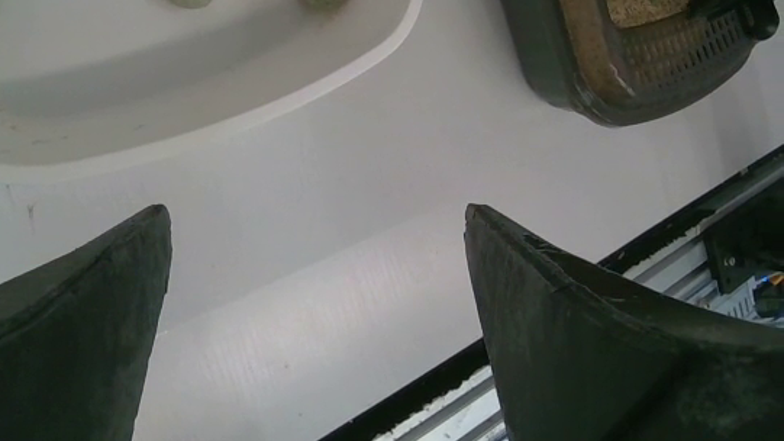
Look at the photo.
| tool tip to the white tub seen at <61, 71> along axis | 14.6 cm |
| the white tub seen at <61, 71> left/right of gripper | left |
